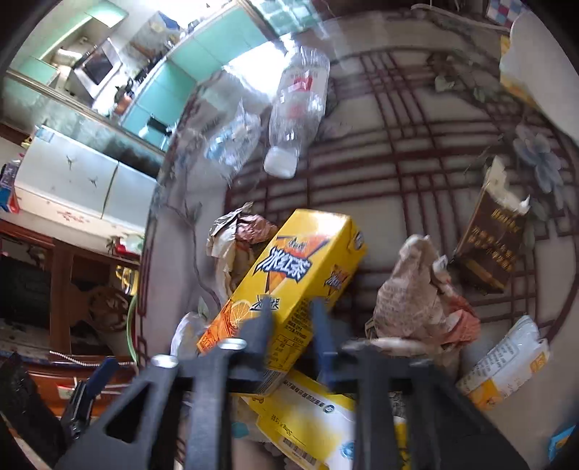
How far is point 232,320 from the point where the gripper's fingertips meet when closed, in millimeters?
38

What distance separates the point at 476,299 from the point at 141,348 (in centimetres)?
49.2

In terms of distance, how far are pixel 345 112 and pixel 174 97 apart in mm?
2441

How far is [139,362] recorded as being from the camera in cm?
32.1

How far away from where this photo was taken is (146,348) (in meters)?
0.31

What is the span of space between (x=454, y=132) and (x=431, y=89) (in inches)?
2.51

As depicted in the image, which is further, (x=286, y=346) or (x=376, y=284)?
(x=376, y=284)

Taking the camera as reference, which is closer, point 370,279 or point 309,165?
point 370,279

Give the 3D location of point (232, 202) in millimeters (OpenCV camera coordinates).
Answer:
(-68, -51, 257)

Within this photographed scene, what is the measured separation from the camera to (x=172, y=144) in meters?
0.41

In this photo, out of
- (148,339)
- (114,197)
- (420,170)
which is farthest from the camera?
(114,197)

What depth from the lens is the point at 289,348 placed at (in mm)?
120

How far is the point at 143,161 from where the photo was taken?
59.63 inches

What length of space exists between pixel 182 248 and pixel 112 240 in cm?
195.6

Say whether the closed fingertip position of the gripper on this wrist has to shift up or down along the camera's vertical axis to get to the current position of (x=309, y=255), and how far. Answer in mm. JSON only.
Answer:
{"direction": "up", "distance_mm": 31}

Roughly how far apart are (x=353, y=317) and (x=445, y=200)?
0.389 feet

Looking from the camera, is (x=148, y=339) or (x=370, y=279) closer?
(x=370, y=279)

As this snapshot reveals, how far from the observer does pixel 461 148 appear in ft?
0.45

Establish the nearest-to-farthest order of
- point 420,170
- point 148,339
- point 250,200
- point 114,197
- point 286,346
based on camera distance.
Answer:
1. point 286,346
2. point 420,170
3. point 250,200
4. point 148,339
5. point 114,197

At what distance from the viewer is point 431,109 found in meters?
0.15

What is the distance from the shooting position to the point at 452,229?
0.445ft

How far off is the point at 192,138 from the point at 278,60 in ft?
0.71

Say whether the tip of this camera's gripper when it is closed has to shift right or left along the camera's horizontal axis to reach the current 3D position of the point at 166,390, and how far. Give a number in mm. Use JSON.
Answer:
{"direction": "left", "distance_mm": 41}

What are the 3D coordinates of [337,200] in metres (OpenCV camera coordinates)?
(0.041, -0.039, 0.190)

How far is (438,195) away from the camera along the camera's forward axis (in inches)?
5.73

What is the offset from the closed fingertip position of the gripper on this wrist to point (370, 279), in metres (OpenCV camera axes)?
(0.060, -0.010, 0.033)

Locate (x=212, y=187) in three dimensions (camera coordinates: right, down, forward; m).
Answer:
(-0.105, -0.079, 0.286)
